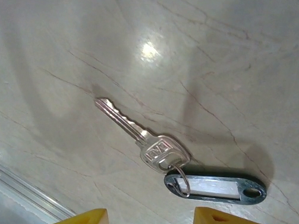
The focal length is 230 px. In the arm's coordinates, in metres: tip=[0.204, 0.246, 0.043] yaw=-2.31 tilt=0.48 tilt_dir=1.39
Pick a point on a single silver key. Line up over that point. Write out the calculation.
Single silver key: at (138, 130)
Going straight down, the gripper lands at: (176, 162)
Offset right in the image ~ -0.021 m
Offset up in the image ~ 0.014 m
Image right, in the arm's axes = (cos(yaw), sin(yaw)) = (cos(-2.31), sin(-2.31)) = (-0.674, -0.739)
Image up, in the arm's axes = (-sin(yaw), cos(yaw)) = (0.739, -0.674)
Move = offset right * image right + offset up * image up = -0.021 * (-0.674, -0.739) + 0.014 * (0.739, -0.674) = (0.025, 0.006) m
Goal = tip + move = (0.204, 0.246) + (0.025, 0.006) = (0.229, 0.252) m
Distance to move = sqrt(0.025**2 + 0.006**2) = 0.026 m
Lined up already (within 0.02 m)? 0.026 >= 0.02, so no
